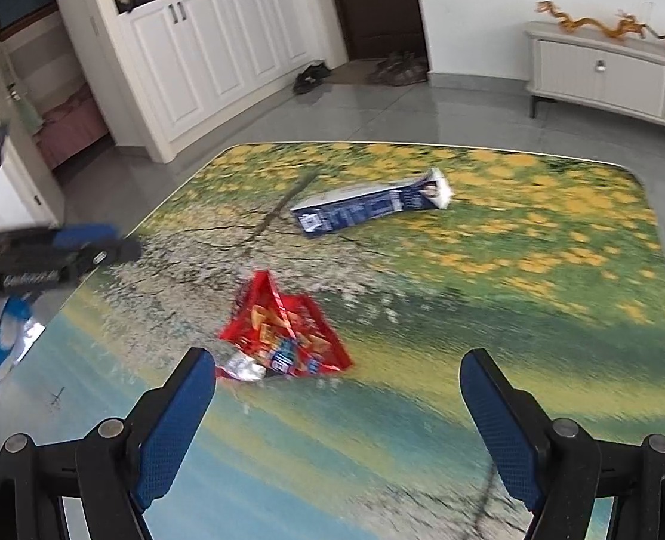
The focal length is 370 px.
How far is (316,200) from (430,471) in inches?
9.23

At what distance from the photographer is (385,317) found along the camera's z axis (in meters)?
0.254

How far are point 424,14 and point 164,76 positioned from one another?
145.6 centimetres

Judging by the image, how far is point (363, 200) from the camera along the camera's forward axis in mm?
311

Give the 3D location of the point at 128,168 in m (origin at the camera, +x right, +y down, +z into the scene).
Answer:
(-1.345, -0.654, 2.085)

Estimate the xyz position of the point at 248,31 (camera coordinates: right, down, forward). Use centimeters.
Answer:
(-56.3, -155.8, 199.5)

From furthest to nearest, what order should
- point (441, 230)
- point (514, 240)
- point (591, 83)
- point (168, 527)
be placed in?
1. point (591, 83)
2. point (441, 230)
3. point (514, 240)
4. point (168, 527)

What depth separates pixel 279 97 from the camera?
227.0 centimetres

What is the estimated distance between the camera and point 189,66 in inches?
70.28

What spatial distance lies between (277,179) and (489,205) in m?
0.252

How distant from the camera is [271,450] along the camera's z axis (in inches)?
7.91

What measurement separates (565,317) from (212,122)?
7.426 ft

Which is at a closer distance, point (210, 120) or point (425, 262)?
point (425, 262)

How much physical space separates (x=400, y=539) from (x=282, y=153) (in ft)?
1.549

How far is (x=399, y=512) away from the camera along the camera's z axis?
6.20 inches

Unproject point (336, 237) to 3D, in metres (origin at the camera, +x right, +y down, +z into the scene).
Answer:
(0.004, -0.030, 0.331)

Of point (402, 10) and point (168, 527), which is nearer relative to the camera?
point (168, 527)

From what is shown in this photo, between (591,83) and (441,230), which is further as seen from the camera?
(591,83)

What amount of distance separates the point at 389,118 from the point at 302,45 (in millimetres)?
1347

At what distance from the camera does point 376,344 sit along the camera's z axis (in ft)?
0.787

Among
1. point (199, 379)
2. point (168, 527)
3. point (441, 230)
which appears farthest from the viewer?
point (441, 230)

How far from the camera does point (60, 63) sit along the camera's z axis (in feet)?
7.932

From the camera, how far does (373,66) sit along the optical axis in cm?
232.9
